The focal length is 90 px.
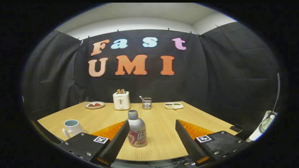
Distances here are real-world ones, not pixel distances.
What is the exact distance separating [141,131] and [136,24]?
1429 millimetres

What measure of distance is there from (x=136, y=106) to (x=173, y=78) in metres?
0.518

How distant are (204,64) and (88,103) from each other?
57.25 inches

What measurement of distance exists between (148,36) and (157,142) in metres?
1.170

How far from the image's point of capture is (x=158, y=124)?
0.442 m

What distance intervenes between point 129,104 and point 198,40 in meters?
1.233

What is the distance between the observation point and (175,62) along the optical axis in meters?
0.947

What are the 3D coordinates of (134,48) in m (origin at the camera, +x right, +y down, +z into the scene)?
(-0.176, -0.481, 0.969)

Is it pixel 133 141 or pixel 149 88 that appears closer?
pixel 133 141

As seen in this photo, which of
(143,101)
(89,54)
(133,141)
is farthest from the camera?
(89,54)

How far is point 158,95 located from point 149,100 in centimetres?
26.2

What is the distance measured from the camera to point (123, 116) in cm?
55.7

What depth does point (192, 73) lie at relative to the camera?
926 millimetres

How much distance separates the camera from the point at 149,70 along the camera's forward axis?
96.1 centimetres

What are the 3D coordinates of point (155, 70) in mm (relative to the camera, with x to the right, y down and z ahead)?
(69, -164, 957)

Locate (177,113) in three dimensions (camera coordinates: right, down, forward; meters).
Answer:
(0.204, 0.238, 0.579)

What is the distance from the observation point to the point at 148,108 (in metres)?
0.708

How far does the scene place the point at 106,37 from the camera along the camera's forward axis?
38.22 inches

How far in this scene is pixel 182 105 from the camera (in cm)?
69.9

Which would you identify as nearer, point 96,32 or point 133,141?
point 133,141

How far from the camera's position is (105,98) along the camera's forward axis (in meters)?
0.980

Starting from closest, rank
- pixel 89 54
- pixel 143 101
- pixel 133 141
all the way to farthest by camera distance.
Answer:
pixel 133 141 < pixel 143 101 < pixel 89 54
